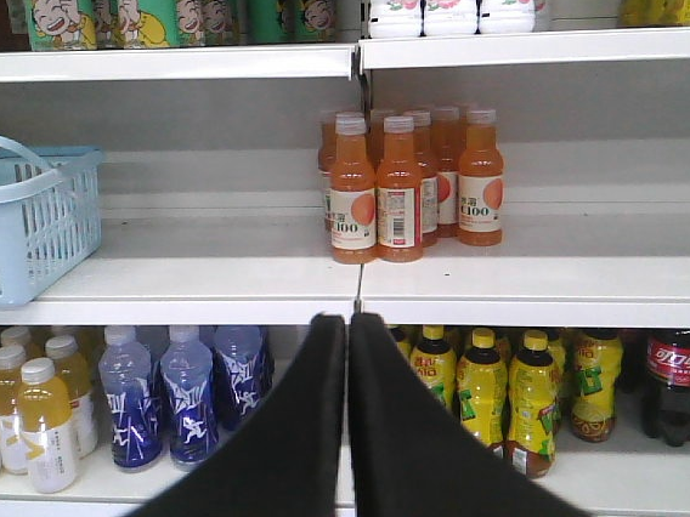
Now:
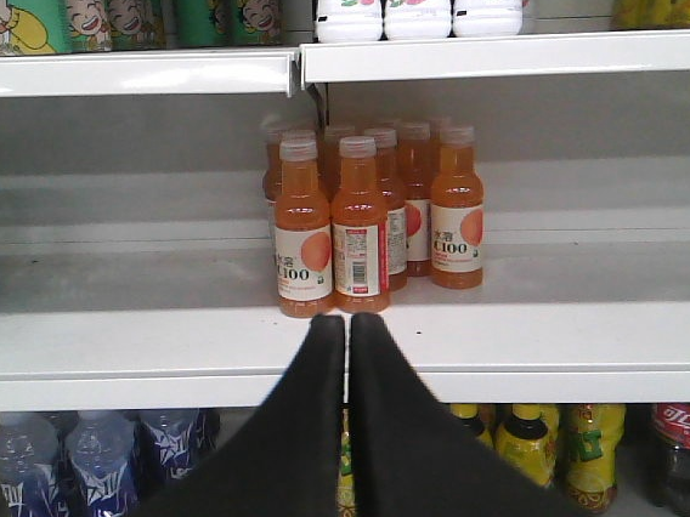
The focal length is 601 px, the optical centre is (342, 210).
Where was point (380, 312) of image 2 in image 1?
[415, 261]
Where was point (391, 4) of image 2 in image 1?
[429, 8]
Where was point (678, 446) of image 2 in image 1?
[668, 382]
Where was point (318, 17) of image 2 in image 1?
[370, 19]
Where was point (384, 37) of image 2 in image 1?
[423, 34]
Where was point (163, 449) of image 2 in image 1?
[233, 375]
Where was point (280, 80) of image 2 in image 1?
[342, 68]
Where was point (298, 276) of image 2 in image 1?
[348, 229]
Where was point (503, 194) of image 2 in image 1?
[522, 171]
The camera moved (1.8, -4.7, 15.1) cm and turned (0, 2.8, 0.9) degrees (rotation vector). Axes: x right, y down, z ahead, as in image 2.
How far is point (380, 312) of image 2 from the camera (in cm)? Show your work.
In image 1: (415, 261)
Lens distortion: small
Corrected for the turn = (415, 261) rotated by (0, -2.8, -0.9) degrees = (386, 260)
Shift in y = 260 - 312 = -52 px
Pixels from centre = 260 - 210 = 50 px
Depth = (focal length × move down - pixels from centre × move ahead) / shift = (601 × (-4.7) - 50 × 15.1) / (-52) = (-2824.7 - 755) / (-52) = -3579.7 / (-52) = 68.8 cm
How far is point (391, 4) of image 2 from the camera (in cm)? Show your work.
In image 1: (429, 8)
Lens distortion: small
Corrected for the turn = (429, 8) rotated by (0, -2.8, -0.9) degrees = (396, 8)
Shift in x = 396 - 391 = 5 px, too small to triangulate
Depth ≈ 55.8 cm
